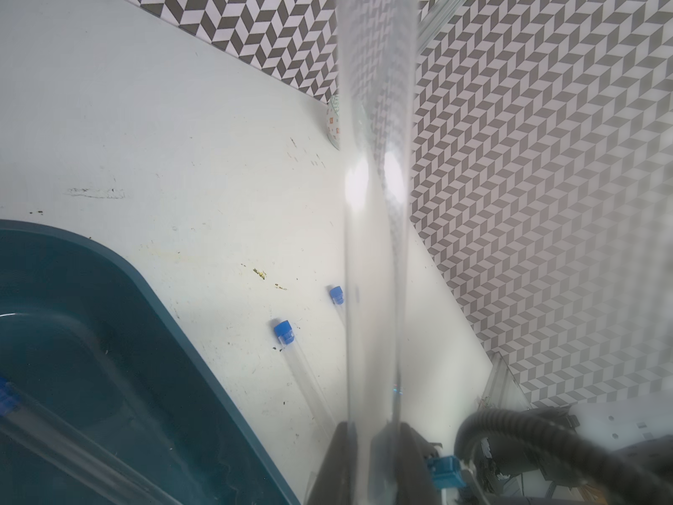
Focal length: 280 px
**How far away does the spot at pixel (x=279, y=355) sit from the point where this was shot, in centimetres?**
27.9

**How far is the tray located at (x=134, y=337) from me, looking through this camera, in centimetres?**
18.2

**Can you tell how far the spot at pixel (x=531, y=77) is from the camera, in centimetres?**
59.7

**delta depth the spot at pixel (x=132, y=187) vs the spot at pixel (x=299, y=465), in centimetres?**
3.6

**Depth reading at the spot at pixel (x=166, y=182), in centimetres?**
29.9

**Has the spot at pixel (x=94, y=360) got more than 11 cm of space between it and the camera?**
Yep

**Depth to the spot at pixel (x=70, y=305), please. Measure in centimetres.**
18.9

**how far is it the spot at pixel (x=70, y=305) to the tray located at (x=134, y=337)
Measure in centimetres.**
4.7

